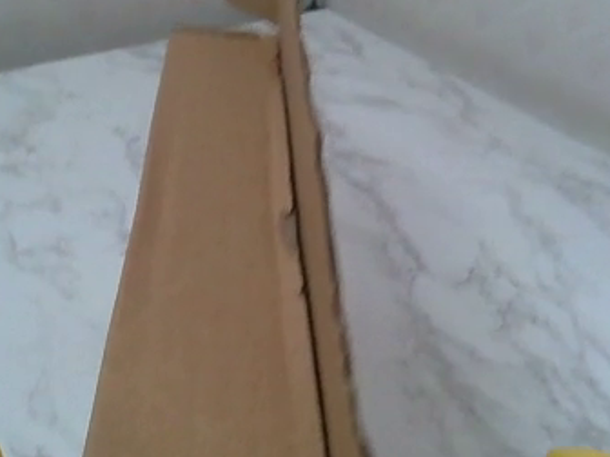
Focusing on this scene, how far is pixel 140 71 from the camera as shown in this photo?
0.642 m

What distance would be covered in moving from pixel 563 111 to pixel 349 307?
13.39 inches

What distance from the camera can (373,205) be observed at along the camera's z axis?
1.649ft

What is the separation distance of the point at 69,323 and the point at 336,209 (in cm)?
19.8

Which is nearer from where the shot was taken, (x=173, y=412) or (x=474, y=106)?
(x=173, y=412)

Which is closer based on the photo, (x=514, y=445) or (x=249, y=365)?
(x=249, y=365)

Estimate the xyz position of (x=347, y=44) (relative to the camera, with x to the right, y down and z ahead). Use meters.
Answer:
(0.043, -0.190, 0.733)

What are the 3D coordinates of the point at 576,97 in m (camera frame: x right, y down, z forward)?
(0.238, -0.116, 0.634)

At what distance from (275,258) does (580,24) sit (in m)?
0.513

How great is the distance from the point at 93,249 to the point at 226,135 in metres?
0.225

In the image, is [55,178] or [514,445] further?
[55,178]

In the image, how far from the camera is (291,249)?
0.636 ft

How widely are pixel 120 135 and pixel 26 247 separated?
0.486 feet

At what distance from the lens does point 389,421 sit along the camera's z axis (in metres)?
0.355

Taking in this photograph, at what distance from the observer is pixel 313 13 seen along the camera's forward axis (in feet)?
2.615

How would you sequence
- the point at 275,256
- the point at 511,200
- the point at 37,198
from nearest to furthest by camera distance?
the point at 275,256
the point at 37,198
the point at 511,200

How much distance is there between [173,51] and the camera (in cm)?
29.9

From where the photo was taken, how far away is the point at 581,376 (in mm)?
391

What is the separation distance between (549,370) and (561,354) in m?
0.017

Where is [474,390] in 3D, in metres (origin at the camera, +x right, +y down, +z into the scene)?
(0.087, 0.084, 0.376)

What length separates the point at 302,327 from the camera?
0.168 metres

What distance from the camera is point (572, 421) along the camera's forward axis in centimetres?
36.6

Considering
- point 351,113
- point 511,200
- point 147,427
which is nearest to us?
point 147,427
